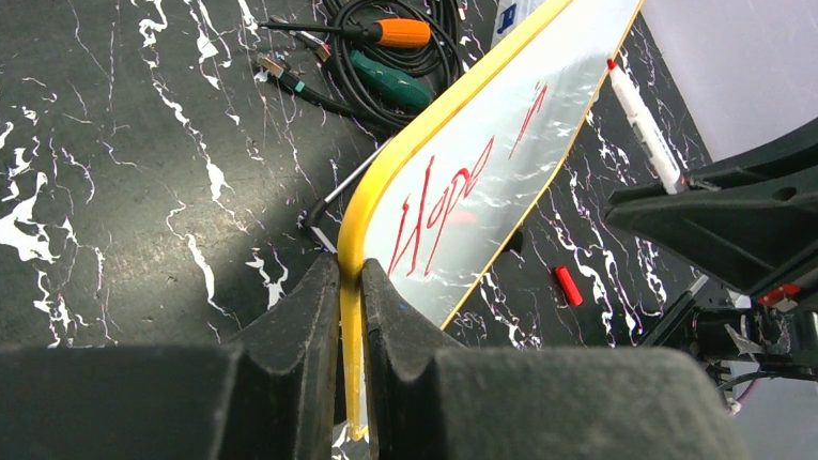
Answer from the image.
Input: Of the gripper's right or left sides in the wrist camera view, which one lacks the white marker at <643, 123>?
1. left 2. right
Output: 1
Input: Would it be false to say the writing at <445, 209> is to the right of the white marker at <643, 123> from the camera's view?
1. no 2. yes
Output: 2
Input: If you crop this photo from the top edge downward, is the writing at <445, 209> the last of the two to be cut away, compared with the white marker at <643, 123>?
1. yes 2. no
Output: 1
